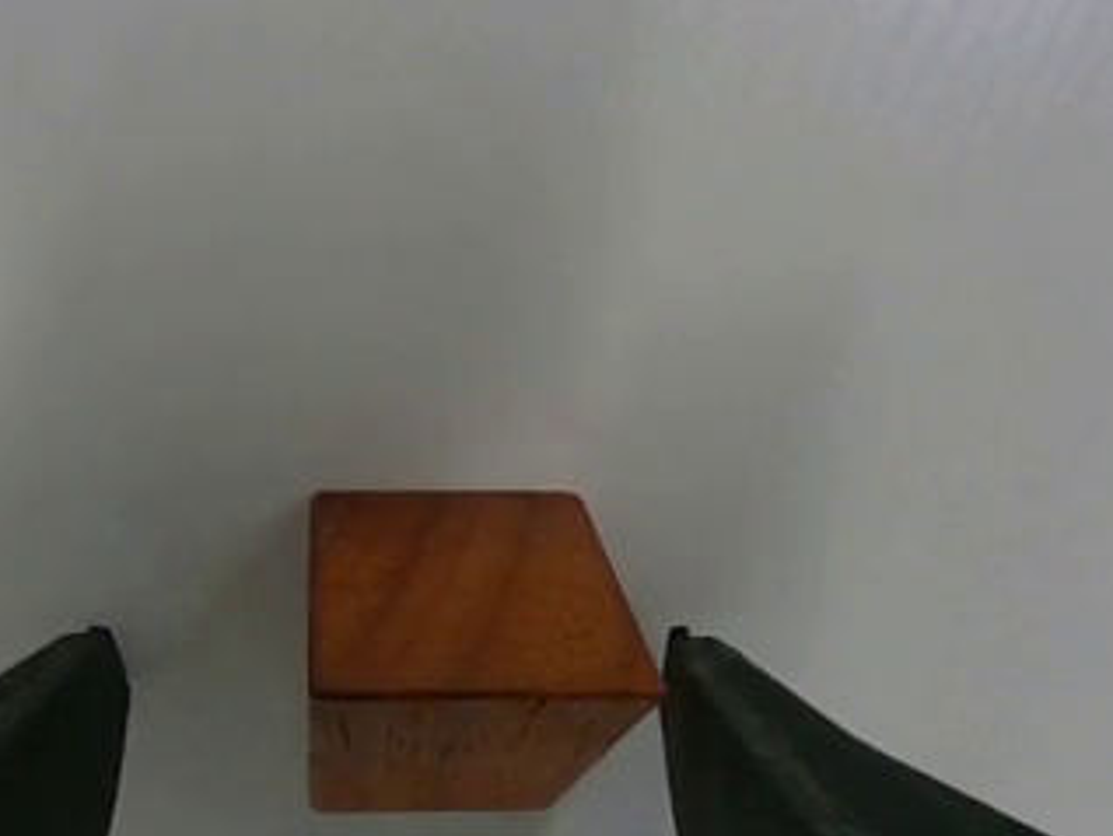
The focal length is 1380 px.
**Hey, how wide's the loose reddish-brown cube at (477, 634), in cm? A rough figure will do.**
3 cm

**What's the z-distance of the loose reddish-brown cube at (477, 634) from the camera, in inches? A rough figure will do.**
5 in

